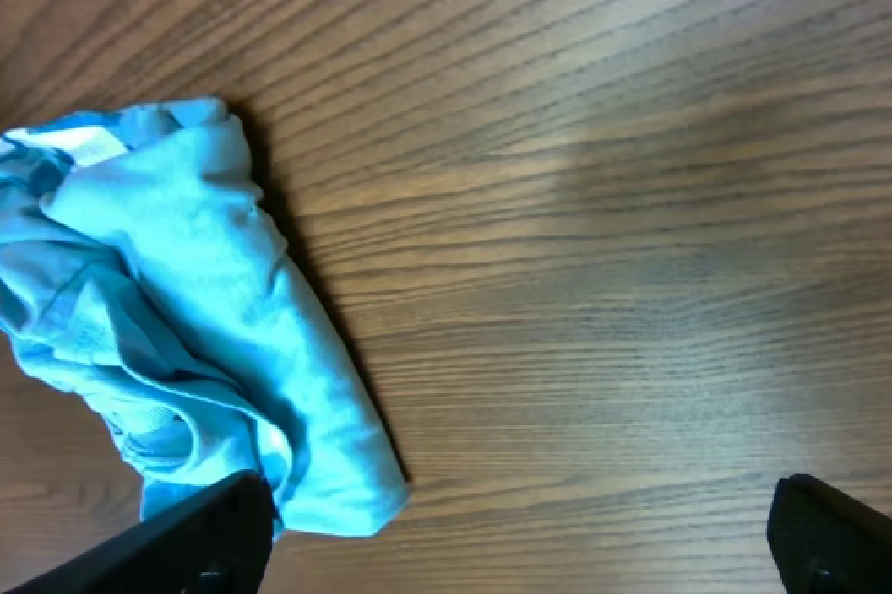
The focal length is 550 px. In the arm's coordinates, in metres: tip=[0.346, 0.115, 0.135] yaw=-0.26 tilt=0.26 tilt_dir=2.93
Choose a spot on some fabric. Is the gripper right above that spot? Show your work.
Fabric: pixel (151, 302)
Where the gripper would land: (614, 242)
Gap right in the picture ~ -0.197 m
Gap up in the picture ~ -0.031 m
Picture right, in the arm's axes = (cos(yaw), sin(yaw)) = (cos(-0.26), sin(-0.26)) = (0.966, -0.257)
Picture up, in the arm's axes = (-sin(yaw), cos(yaw)) = (0.257, 0.966)
Move = gap right * picture right + gap up * picture up = -0.197 * (0.966, -0.257) + (-0.031) * (0.257, 0.966) = (-0.198, 0.021) m
Goal = tip + move = (0.346, 0.115) + (-0.198, 0.021) = (0.148, 0.136) m
Distance to move = sqrt((-0.198)**2 + 0.021**2) = 0.199 m
Lined up (within 0.02 m)? 0.199 >= 0.02, so no
